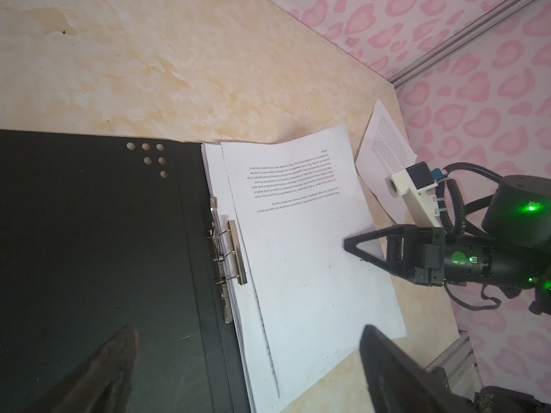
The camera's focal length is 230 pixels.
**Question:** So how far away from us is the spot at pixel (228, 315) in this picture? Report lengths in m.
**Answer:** 0.256 m

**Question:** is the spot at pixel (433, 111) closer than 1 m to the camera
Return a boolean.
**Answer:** true

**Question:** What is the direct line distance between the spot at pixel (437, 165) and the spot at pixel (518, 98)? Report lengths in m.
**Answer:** 0.203 m

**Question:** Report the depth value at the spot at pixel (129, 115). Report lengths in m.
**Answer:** 0.237 m

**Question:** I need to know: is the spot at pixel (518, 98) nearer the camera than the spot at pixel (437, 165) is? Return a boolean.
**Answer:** true

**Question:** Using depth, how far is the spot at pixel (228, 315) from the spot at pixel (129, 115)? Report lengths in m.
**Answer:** 0.236 m

